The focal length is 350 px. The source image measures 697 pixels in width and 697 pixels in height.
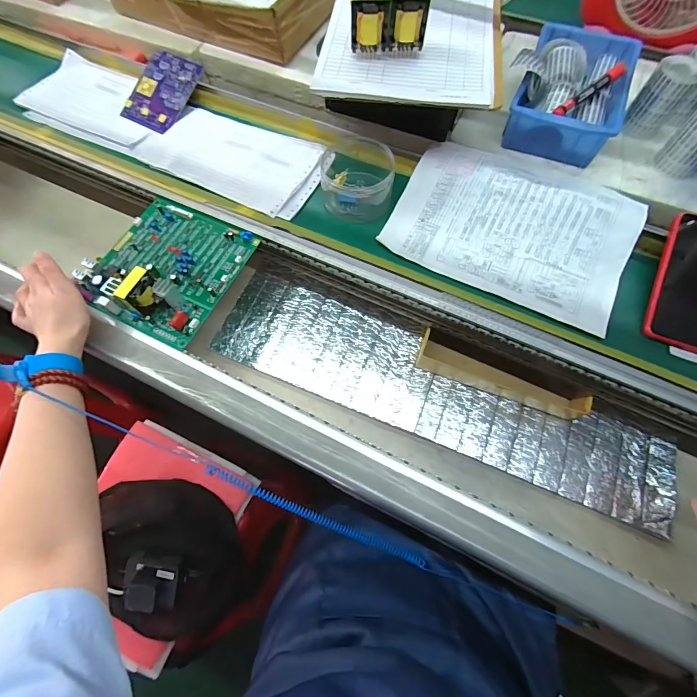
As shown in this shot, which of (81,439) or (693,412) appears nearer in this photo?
(81,439)

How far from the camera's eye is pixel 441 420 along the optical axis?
484 mm

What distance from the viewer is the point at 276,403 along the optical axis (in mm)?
392

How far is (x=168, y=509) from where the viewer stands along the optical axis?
21.53 inches

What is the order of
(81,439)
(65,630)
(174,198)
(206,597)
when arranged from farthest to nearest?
1. (206,597)
2. (174,198)
3. (81,439)
4. (65,630)

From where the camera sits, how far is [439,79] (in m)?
0.42

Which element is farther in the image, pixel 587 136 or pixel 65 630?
pixel 587 136

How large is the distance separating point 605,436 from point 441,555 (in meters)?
0.27

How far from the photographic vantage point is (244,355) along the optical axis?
0.52m

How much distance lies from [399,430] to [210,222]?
393 mm

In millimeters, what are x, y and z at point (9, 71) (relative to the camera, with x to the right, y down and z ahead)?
(-702, -573, 729)

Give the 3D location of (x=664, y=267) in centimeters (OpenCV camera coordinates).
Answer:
(37.2, -9.5, 41.4)

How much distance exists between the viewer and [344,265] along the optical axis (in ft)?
1.52

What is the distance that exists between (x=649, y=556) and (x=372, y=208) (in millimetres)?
551

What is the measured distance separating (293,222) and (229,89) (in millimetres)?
333

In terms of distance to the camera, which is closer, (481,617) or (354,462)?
(354,462)

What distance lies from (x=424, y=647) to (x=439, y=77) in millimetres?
622

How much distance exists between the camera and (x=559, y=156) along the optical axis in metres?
0.48

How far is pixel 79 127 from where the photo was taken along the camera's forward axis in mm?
557

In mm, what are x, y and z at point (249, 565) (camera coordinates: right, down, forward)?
(-174, 383, 621)

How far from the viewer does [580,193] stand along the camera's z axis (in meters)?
0.45

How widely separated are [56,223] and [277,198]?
0.44 m

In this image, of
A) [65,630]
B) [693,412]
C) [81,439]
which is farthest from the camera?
[693,412]
